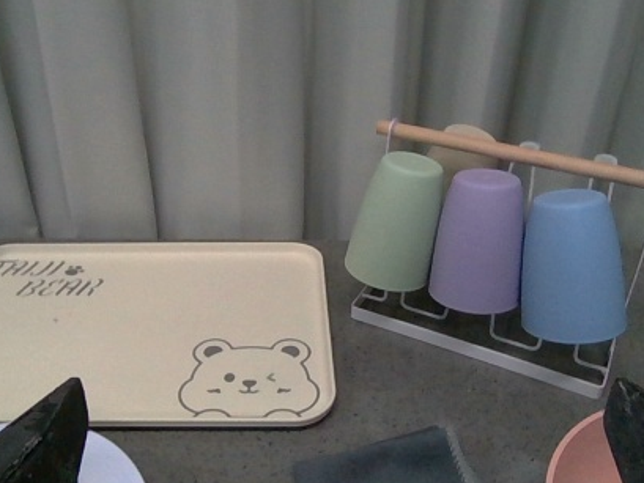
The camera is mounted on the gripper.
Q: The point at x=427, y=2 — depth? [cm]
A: Around 68cm.
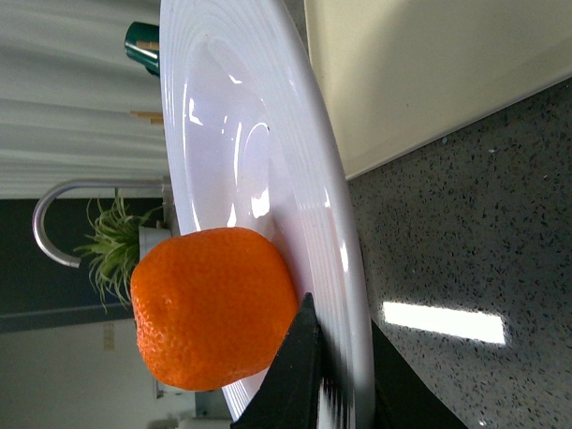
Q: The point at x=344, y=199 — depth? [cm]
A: Around 7cm.
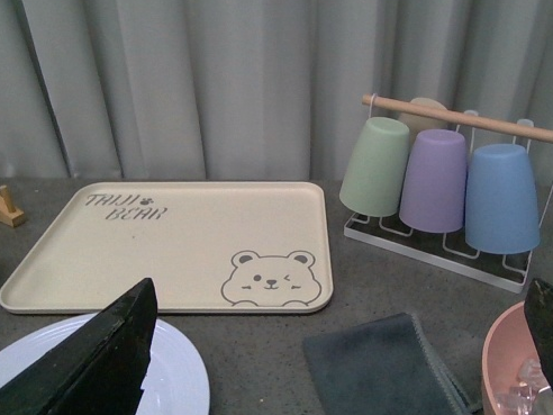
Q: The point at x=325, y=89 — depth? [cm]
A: Around 71cm.
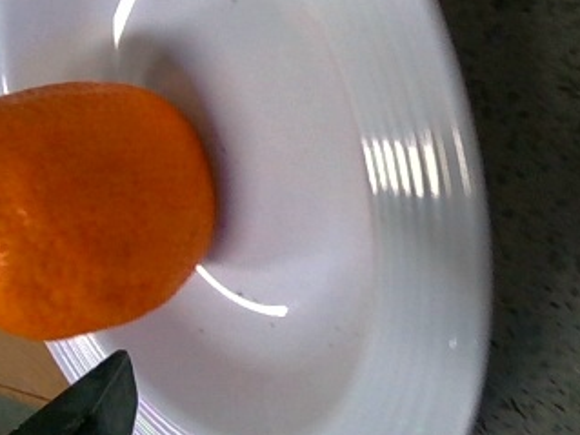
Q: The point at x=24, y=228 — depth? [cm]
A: Around 17cm.
